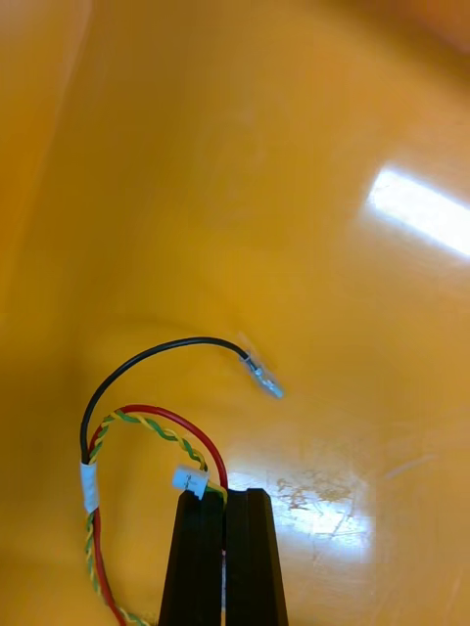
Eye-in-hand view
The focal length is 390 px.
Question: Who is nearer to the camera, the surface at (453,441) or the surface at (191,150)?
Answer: surface at (191,150)

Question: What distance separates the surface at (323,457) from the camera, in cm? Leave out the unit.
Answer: 15.0

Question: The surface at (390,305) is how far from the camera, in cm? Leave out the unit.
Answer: 13.5

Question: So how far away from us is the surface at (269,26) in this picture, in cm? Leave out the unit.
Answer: 10.7

